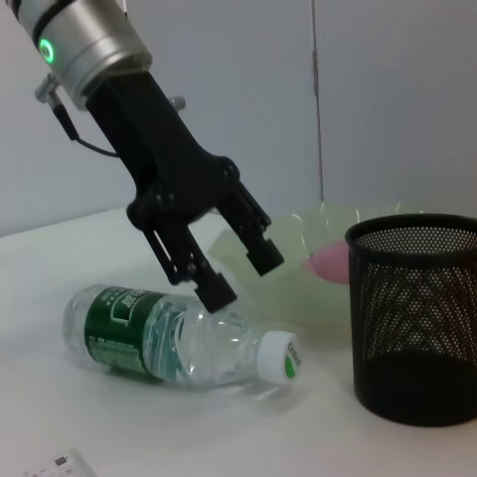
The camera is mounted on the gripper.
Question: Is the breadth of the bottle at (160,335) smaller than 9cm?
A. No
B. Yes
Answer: B.

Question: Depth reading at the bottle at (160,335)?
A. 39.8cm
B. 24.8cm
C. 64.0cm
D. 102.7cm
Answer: A.

